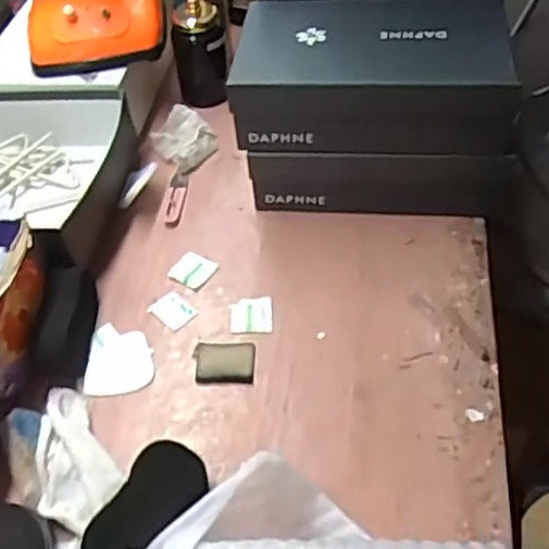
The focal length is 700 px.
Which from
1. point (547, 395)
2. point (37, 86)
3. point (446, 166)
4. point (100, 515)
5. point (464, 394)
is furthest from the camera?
point (547, 395)

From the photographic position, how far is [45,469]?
0.634 metres

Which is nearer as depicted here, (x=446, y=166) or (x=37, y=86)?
(x=446, y=166)

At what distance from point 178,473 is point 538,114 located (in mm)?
872

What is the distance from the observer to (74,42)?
0.878 m

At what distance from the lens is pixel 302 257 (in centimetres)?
82.4

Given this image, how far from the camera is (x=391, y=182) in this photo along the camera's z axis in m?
0.811

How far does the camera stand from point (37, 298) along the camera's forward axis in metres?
0.698

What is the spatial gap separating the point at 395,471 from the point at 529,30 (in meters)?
0.843

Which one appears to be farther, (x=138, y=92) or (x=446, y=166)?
(x=138, y=92)

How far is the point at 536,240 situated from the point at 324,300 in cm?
35.0

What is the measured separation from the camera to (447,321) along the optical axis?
74.2 centimetres

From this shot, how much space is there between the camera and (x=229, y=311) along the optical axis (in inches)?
30.56

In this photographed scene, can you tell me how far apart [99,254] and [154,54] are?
303 millimetres

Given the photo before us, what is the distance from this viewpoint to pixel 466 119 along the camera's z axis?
74.1cm

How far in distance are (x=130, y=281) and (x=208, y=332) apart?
0.118m

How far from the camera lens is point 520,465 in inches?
52.73

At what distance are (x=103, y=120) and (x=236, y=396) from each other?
1.397 ft

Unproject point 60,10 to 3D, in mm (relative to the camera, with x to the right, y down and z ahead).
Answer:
(-282, -347, 876)

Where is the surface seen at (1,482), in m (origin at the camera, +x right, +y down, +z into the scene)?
(-0.260, 0.196, 0.667)

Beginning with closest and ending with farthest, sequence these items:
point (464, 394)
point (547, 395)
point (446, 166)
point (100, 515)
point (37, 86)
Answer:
point (100, 515)
point (464, 394)
point (446, 166)
point (37, 86)
point (547, 395)

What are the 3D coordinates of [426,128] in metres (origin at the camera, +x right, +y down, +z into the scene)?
(0.164, -0.158, 0.752)

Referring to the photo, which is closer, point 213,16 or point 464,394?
point 464,394
